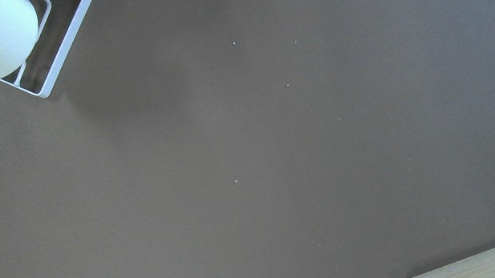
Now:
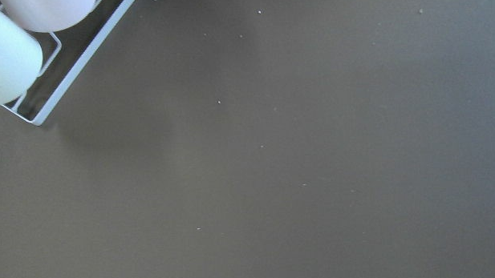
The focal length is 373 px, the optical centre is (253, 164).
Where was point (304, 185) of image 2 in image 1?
[340, 118]
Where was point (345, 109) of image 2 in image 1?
[373, 27]
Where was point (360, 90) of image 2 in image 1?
[387, 4]
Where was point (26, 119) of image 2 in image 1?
[32, 92]
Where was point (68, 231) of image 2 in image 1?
[101, 204]
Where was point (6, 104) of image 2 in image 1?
[6, 80]
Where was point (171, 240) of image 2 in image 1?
[209, 197]
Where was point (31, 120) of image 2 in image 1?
[37, 93]
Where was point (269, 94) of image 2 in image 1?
[287, 23]
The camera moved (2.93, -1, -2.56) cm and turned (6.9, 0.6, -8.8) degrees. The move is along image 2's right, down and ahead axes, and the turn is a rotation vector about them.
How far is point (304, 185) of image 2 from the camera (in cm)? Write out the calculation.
Match in image 1: (340, 118)
Lens distortion: small
Without the rotation = (340, 118) rotated by (-6.9, -0.6, 8.8) degrees = (338, 176)
Shift in x = 338 - 304 = 34 px
Pixels from centre = 338 - 253 = 85 px
Depth = (focal length * move right - pixels from centre * move ahead) / shift = (373 * 2.93 - 85 * (-2.56)) / 34 = (1092.89 - (-217.6)) / 34 = 1310.49 / 34 = 38.5 cm
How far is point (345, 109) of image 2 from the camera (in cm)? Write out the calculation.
Match in image 1: (373, 27)
Lens distortion: small
Without the rotation = (373, 27) rotated by (-6.9, -0.6, 8.8) degrees = (380, 95)
Shift in x = 380 - 345 = 35 px
Pixels from centre = 380 - 253 = 127 px
Depth = (focal length * move right - pixels from centre * move ahead) / shift = (373 * 2.93 - 127 * (-2.56)) / 35 = (1092.89 - (-325.12)) / 35 = 1418.01 / 35 = 40.5 cm
